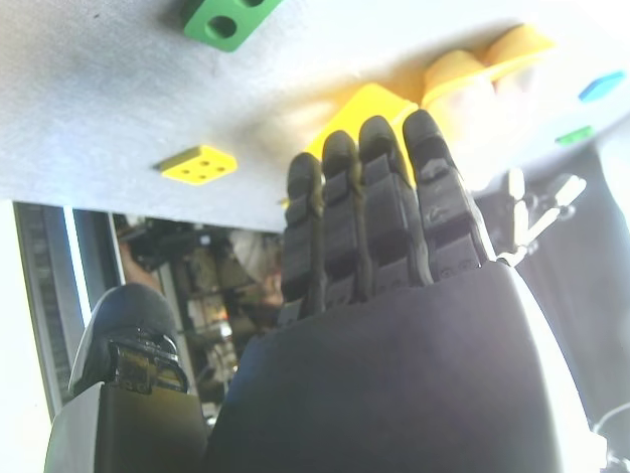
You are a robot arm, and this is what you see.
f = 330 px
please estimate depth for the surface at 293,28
17.0 cm
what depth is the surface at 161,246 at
104.2 cm
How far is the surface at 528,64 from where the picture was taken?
20.1 cm
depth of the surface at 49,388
38.7 cm
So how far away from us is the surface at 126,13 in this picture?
14.1 cm
